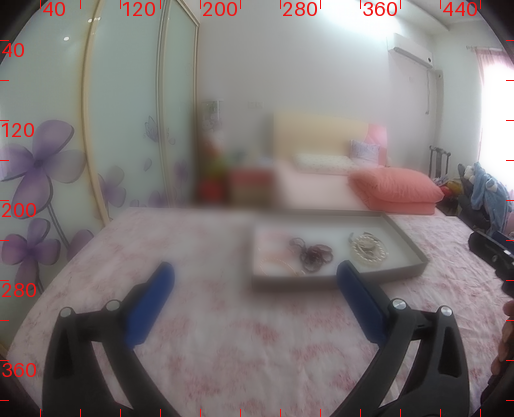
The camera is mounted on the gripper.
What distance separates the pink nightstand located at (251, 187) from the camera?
2.06 m
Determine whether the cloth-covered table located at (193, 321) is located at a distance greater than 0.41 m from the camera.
no
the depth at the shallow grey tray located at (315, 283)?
0.25 m
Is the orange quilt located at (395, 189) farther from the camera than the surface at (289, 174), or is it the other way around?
the surface at (289, 174)
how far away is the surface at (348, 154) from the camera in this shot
2.13 m
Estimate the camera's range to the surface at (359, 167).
1.77 m
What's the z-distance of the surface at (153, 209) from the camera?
0.50 m
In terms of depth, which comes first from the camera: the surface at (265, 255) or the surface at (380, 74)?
the surface at (265, 255)
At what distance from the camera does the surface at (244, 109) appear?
2.03 m
